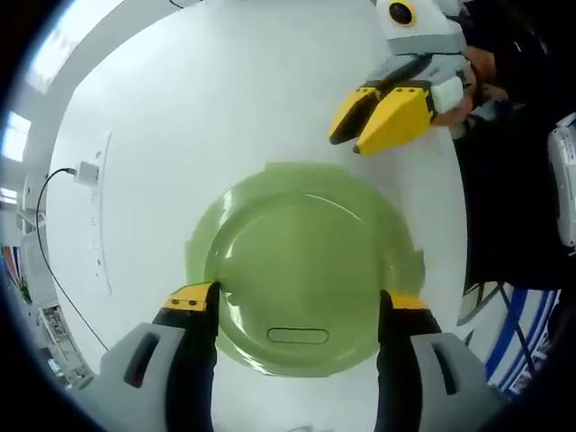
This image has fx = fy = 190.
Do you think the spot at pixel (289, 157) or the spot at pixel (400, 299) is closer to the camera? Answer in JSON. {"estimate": "spot at pixel (400, 299)"}
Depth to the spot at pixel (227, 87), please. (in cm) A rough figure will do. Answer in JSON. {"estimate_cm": 21}
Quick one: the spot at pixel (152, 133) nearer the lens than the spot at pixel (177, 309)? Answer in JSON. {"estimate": false}
